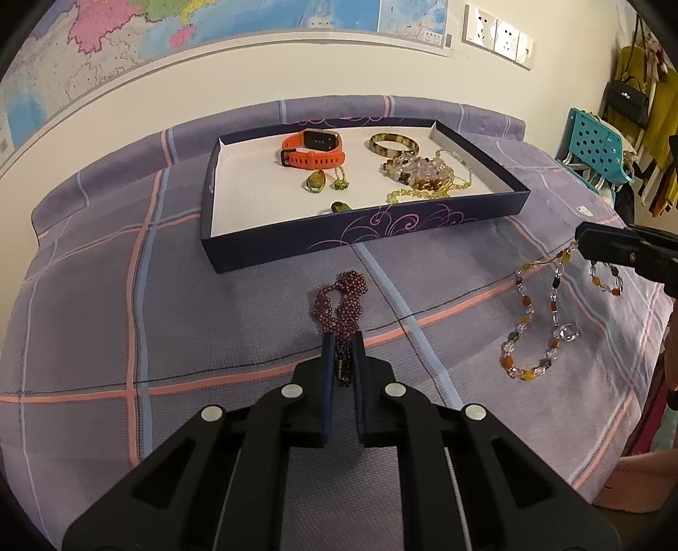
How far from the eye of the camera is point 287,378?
0.403 feet

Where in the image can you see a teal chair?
[593, 144]

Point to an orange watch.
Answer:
[313,151]

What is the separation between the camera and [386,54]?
298mm

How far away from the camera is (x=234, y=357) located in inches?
5.03

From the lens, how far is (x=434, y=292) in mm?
162

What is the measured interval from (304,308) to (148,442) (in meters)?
0.124

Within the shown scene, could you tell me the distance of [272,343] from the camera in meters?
0.135

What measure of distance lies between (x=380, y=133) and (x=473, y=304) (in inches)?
10.09

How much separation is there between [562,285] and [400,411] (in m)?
0.208

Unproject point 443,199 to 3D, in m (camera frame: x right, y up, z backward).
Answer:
(0.077, 0.055, -0.179)

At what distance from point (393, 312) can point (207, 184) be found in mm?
173

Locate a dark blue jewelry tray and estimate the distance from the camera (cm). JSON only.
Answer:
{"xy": [360, 237], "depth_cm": 18.4}

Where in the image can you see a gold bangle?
[394, 144]

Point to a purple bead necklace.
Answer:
(339, 297)

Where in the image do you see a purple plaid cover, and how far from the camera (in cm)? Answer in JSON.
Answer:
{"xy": [169, 318], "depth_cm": 13.8}

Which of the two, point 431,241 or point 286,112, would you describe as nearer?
point 431,241

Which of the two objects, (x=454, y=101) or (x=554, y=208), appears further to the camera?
(x=454, y=101)

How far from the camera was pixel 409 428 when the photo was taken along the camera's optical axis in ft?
0.199

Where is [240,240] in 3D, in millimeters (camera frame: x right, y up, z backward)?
(-61, 20, -149)

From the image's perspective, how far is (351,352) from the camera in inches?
4.57

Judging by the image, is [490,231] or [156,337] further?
[490,231]

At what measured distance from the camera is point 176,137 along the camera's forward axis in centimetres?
26.7
